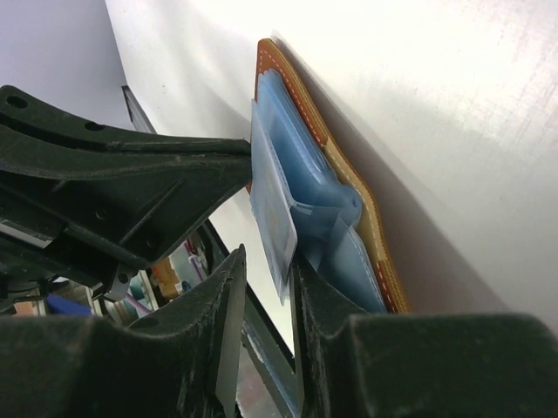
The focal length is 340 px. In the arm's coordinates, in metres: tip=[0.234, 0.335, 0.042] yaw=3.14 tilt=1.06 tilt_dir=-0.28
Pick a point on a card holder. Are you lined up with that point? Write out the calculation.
Card holder: at (324, 206)
Going straight down, the gripper lands at: (277, 252)
Offset right in the image ~ 0.025 m
Offset up in the image ~ 0.037 m
Image right, in the arm's axes = (cos(yaw), sin(yaw)) = (cos(3.14), sin(3.14)) = (-1.000, 0.002)
Image up, in the arm's axes = (-sin(yaw), cos(yaw)) = (-0.002, -1.000)
Move = offset right * image right + offset up * image up = 0.025 * (-1.000, 0.002) + 0.037 * (-0.002, -1.000) = (-0.025, -0.037) m
Target = tip + move = (0.234, 0.335) + (-0.025, -0.037) = (0.209, 0.298) m
Distance to move = sqrt((-0.025)**2 + (-0.037)**2) = 0.045 m
Lined up (within 0.02 m)? 0.045 >= 0.02, so no
